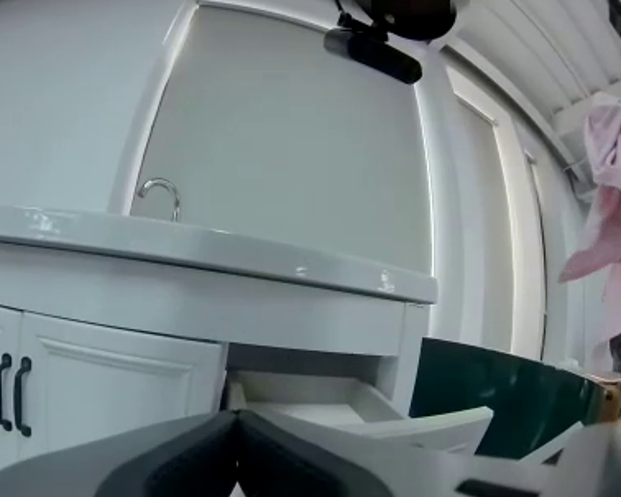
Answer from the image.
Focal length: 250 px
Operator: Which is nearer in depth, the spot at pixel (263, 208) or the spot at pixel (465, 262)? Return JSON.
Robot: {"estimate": "spot at pixel (263, 208)"}
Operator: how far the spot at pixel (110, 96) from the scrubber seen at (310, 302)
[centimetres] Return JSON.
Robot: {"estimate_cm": null}
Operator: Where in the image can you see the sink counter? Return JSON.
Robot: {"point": [173, 246]}
